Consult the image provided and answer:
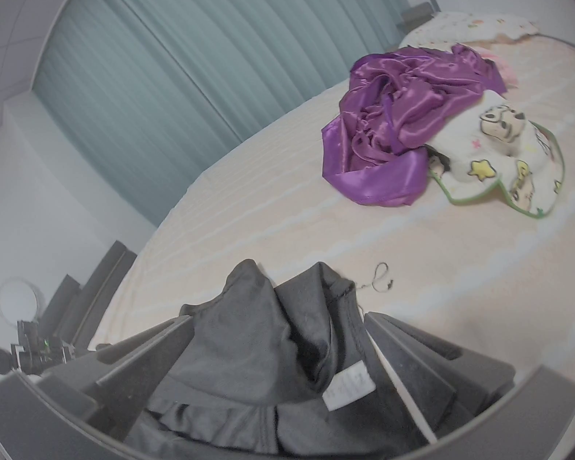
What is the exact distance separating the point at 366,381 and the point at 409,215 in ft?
0.461

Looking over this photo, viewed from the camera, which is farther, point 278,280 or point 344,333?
point 278,280

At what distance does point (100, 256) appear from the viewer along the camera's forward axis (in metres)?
1.414

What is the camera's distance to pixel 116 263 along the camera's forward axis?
1.538 m

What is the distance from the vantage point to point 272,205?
31.8 cm

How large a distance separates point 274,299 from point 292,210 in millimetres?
142

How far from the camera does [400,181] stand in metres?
0.165

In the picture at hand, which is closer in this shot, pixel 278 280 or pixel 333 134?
pixel 278 280

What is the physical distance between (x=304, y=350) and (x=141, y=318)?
395 millimetres

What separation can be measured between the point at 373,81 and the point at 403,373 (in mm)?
316

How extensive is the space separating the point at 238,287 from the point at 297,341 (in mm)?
101

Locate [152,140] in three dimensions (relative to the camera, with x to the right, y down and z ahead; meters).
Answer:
(-1.230, -0.815, 1.376)

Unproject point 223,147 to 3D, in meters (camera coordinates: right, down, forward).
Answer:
(-0.539, -0.700, 1.462)

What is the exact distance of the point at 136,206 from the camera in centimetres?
184.6

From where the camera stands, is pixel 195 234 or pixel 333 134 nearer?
pixel 333 134

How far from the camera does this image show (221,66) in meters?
1.044

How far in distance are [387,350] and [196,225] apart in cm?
51.7

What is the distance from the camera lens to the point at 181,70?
3.358ft

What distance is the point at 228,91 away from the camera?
1171mm

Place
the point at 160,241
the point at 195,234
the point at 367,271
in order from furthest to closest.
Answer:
the point at 160,241 → the point at 195,234 → the point at 367,271

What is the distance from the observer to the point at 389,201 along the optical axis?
0.574 feet

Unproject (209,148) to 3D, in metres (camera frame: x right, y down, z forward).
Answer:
(-0.669, -0.701, 1.468)

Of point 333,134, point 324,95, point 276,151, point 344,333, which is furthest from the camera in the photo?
point 324,95
